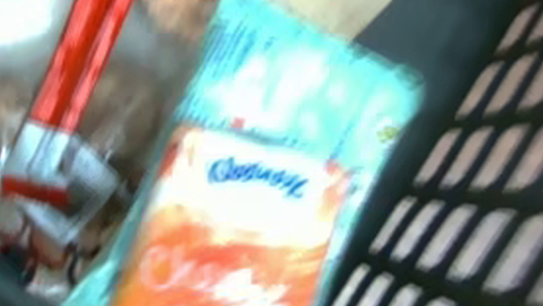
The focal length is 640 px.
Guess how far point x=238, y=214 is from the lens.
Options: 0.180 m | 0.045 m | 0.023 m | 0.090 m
0.180 m
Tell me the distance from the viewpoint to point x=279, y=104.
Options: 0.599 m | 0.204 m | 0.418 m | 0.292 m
0.204 m
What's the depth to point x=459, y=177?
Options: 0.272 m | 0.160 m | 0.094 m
0.272 m
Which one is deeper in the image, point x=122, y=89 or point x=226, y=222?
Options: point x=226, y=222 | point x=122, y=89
point x=122, y=89
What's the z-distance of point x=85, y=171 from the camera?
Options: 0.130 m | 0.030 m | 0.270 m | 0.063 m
0.270 m
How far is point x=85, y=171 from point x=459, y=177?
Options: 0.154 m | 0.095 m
0.154 m
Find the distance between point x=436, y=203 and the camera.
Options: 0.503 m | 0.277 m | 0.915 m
0.277 m
